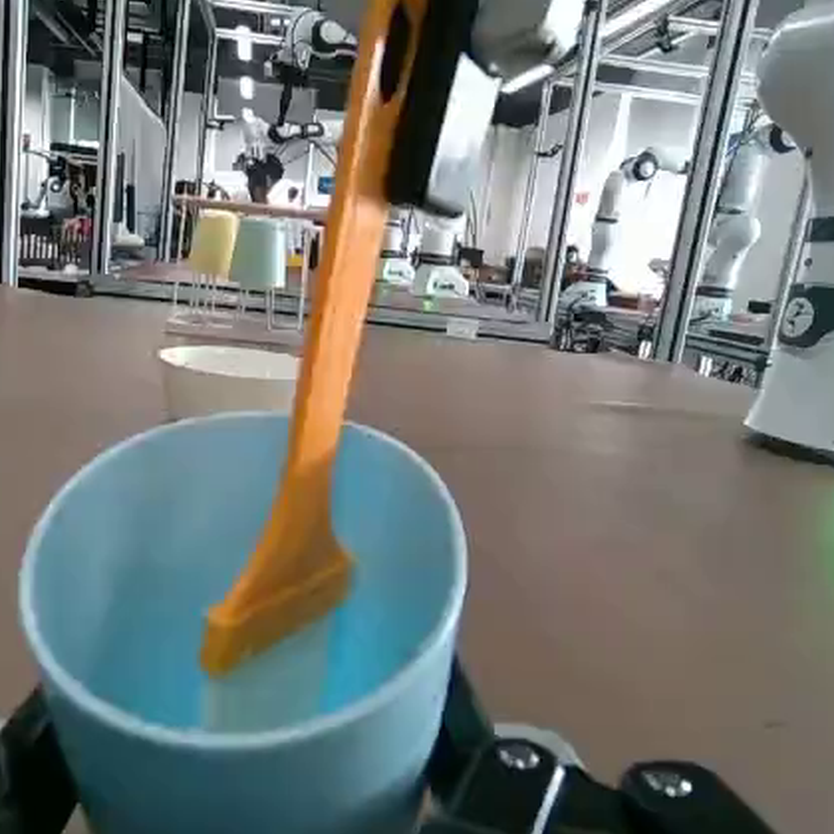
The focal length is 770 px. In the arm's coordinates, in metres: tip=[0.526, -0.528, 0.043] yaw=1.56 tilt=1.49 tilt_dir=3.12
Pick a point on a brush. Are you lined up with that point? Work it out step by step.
Brush: at (324, 348)
Spot straight below the gripper: (266, 669)
Error right in the picture ≈ 0.005 m
Error up in the picture ≈ -0.022 m, ignoring height (the point only appears above the landing spot because of the viewpoint)
Picture right, in the arm's axes = (cos(yaw), sin(yaw)) = (cos(1.56), sin(1.56)) = (0.011, 1.000)
Picture up, in the arm's axes = (-sin(yaw), cos(yaw)) = (-1.000, 0.011)
Move = error right * picture right + error up * picture up = 0.005 * (0.011, 1.000) + (-0.022) * (-1.000, 0.011) = (0.022, 0.005) m
New position = tip + move = (0.526, -0.528) + (0.022, 0.005) = (0.548, -0.523) m
Distance to move = sqrt(0.022^2 + 0.005^2) = 0.023 m
Lined up (within 0.02 m)? 0.023 >= 0.02, so no
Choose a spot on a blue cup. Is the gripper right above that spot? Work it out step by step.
Blue cup: at (245, 791)
Spot straight below the gripper: (266, 669)
Error right in the picture ≈ 0.001 m
Error up in the picture ≈ -0.063 m
Picture right, in the arm's axes = (cos(yaw), sin(yaw)) = (cos(1.56), sin(1.56)) = (0.011, 1.000)
Picture up, in the arm's axes = (-sin(yaw), cos(yaw)) = (-1.000, 0.011)
Move = error right * picture right + error up * picture up = 0.001 * (0.011, 1.000) + (-0.063) * (-1.000, 0.011) = (0.063, 0.000) m
New position = tip + move = (0.526, -0.528) + (0.063, 0.000) = (0.589, -0.528) m
Distance to move = sqrt(0.063^2 + 0.000^2) = 0.063 m
Lined up (within 0.02 m)? 0.063 >= 0.02, so no
